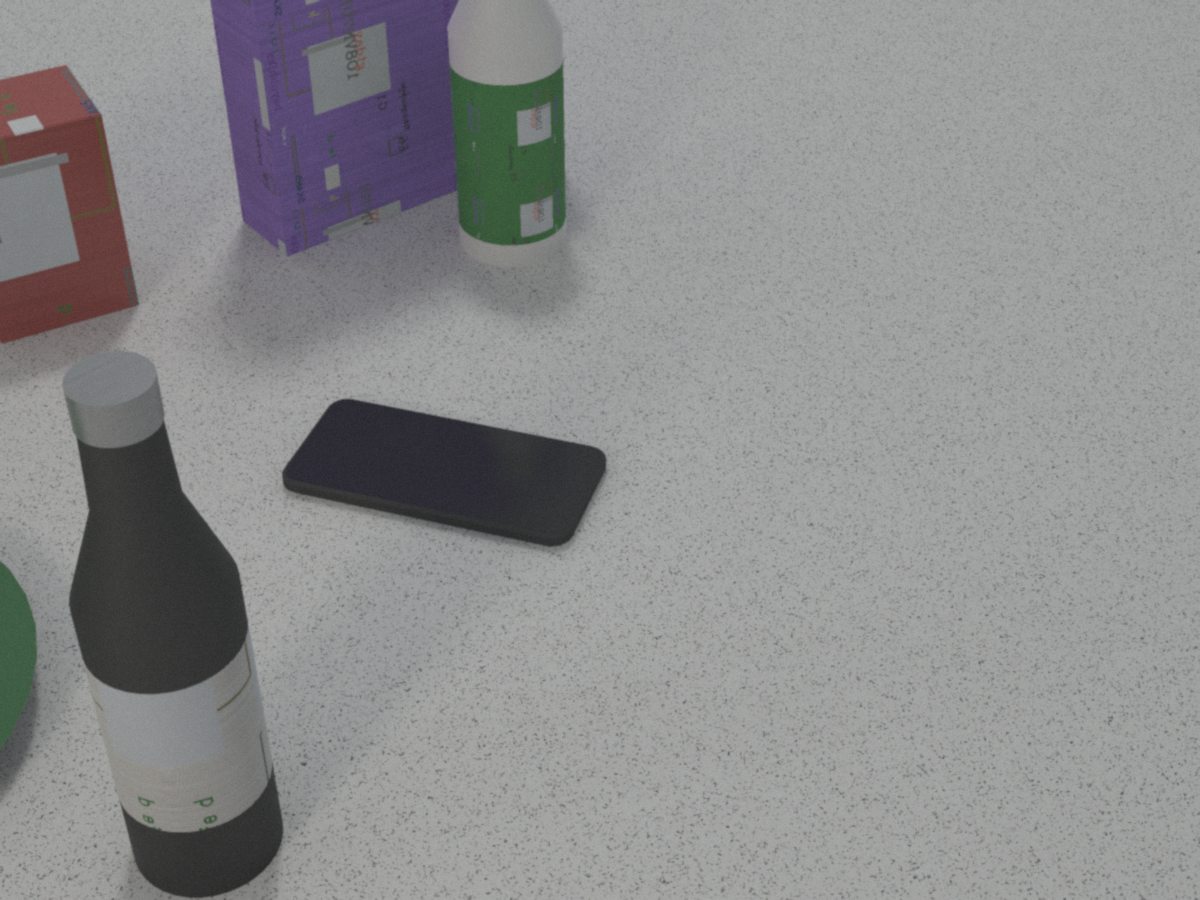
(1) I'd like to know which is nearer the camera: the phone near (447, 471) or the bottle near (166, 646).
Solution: Looks like the bottle.
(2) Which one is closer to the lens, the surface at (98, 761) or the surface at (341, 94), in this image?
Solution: The surface at (98, 761) sits closer.
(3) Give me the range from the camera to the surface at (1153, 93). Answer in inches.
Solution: The surface at (1153, 93) sits about 48.0 in away.
